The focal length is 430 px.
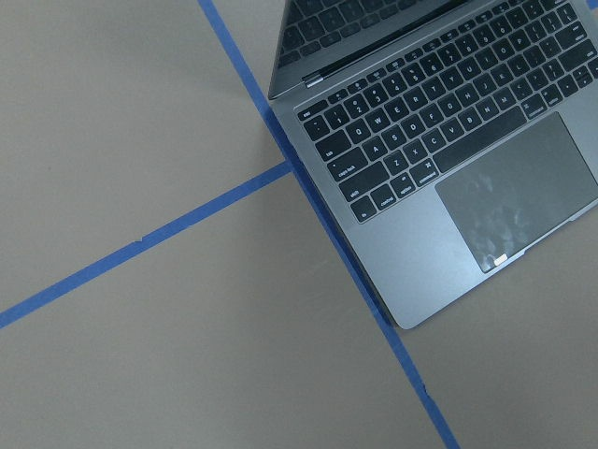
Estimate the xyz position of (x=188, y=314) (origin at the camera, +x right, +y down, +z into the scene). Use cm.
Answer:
(-8.3, 6.6, 32.5)

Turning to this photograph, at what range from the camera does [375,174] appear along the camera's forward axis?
0.348m

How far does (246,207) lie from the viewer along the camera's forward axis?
33.7 cm

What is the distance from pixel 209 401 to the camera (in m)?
0.324

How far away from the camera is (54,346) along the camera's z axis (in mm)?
309

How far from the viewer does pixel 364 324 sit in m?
0.346

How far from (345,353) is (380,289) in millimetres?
57

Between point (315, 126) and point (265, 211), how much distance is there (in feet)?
0.255

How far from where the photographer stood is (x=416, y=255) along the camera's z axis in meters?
0.350

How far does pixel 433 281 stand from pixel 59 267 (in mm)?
284

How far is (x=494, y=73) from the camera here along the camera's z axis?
0.371 metres

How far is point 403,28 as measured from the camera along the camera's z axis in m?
0.358

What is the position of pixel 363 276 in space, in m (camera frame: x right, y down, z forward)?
(0.052, 0.040, 0.348)

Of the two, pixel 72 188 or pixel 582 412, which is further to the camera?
pixel 582 412

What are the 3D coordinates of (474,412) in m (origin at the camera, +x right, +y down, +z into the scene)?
(0.144, 0.153, 0.356)

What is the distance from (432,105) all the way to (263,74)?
14.1 cm

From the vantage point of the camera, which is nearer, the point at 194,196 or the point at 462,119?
the point at 194,196

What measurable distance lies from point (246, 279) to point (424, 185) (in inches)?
6.42

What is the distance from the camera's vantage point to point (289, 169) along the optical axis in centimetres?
34.4
